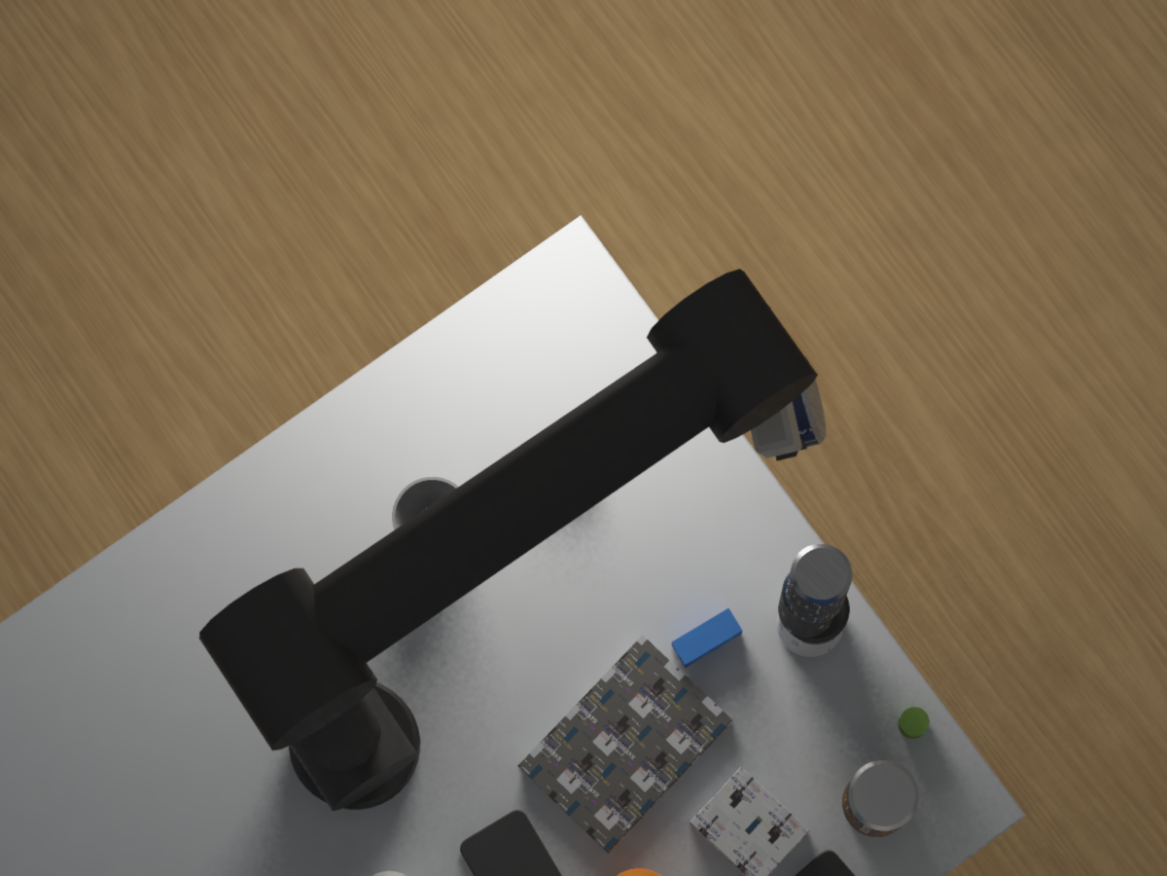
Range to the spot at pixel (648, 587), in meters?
2.88 m
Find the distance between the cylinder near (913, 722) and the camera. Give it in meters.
2.81 m
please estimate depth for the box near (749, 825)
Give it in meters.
2.80 m
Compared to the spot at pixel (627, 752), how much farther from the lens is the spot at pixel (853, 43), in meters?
0.96 m
